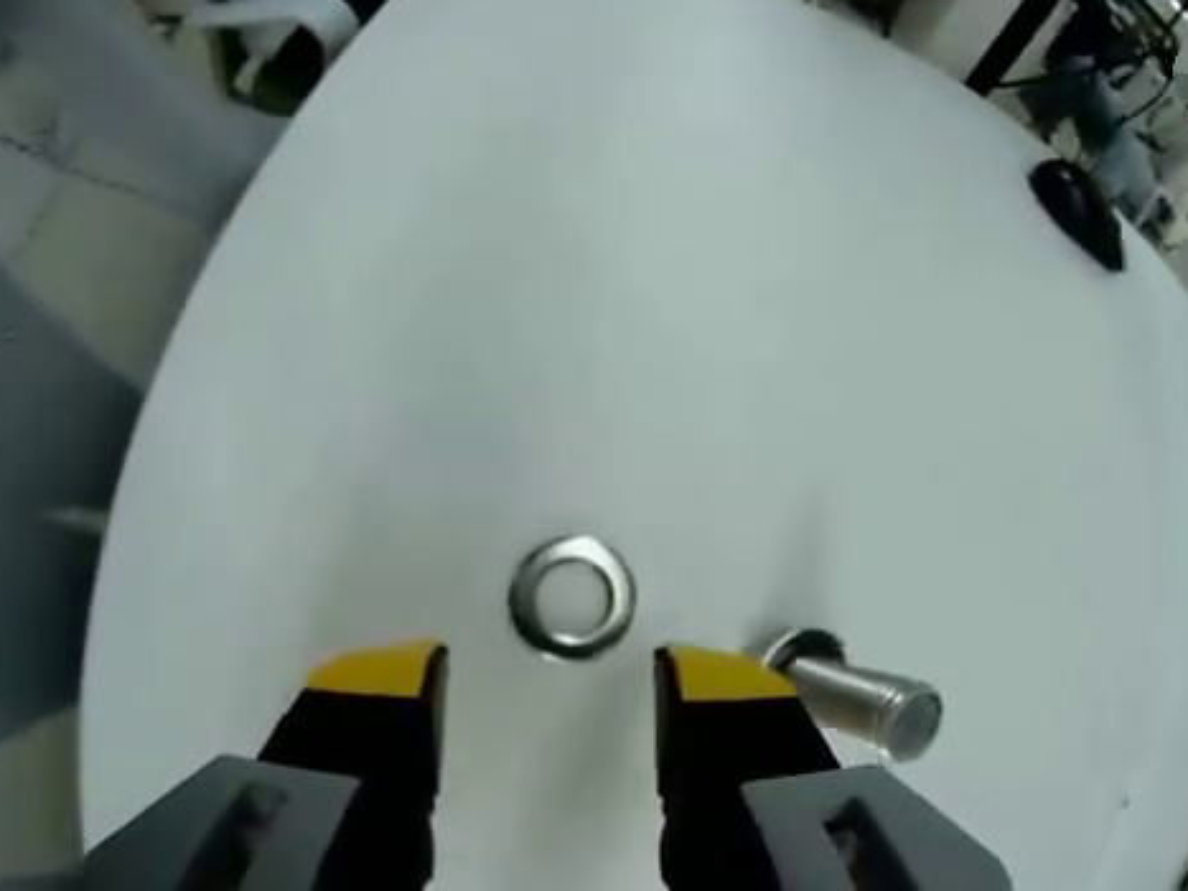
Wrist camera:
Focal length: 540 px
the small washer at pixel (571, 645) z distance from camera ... 14.4 cm
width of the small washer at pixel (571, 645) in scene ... 3.6 cm
